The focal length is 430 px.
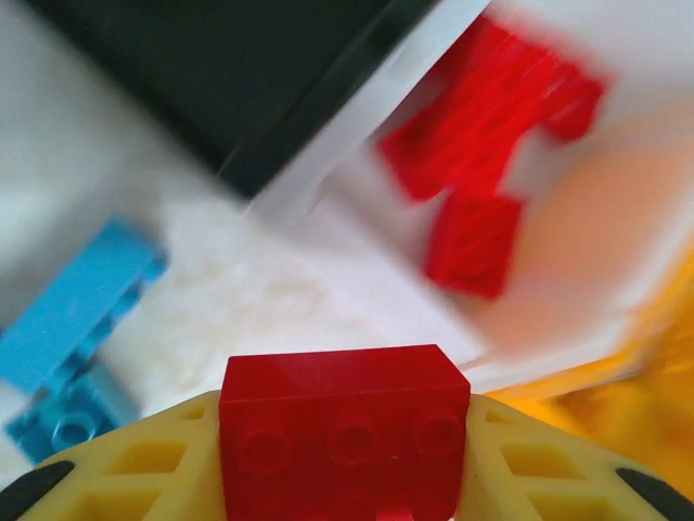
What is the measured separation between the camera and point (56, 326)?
0.462ft

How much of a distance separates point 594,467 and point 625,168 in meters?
0.172

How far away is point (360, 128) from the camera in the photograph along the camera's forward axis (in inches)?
4.75

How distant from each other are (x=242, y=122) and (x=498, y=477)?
0.120 meters

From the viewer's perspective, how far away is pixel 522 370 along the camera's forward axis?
0.162 meters

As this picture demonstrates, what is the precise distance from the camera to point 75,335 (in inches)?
5.60

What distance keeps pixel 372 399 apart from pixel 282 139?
8.7 cm

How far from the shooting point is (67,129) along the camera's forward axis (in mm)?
165

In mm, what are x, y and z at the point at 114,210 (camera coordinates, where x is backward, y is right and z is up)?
(-172, -91, 22)

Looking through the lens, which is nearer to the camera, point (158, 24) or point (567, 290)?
point (158, 24)

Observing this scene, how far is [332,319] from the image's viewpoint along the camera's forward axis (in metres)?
0.200

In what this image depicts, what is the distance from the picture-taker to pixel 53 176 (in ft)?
0.541

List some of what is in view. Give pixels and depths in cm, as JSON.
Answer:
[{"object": "white bin", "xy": [358, 121], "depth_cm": 12.0}, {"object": "black bin", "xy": [251, 76], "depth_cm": 13.7}]

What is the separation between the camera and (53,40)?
0.162 m

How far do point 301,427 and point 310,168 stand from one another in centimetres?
8.3

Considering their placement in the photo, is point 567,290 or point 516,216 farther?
point 516,216

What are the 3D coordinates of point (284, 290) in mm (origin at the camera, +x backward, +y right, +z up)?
(-193, -25, -12)

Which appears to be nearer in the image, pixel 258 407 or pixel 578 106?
pixel 258 407
